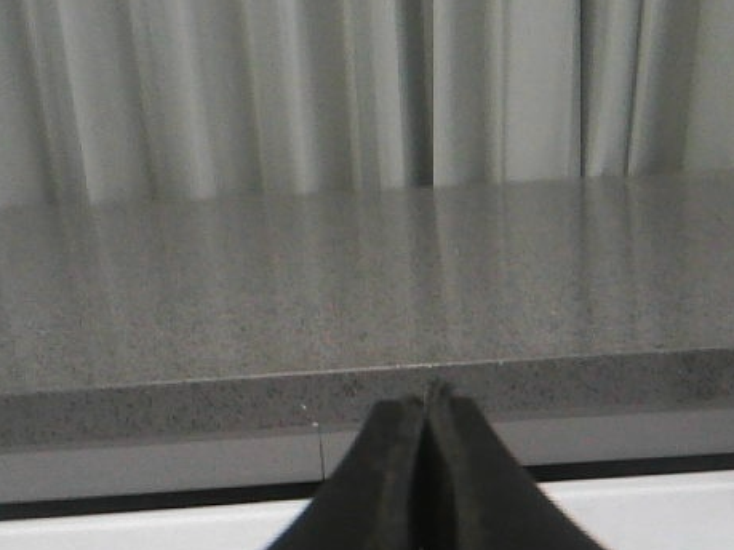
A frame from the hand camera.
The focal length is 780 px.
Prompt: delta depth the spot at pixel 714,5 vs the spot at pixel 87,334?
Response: 0.443 metres

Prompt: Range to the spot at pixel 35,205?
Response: 1.194 metres

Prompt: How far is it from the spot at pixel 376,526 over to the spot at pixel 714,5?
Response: 1.188 metres

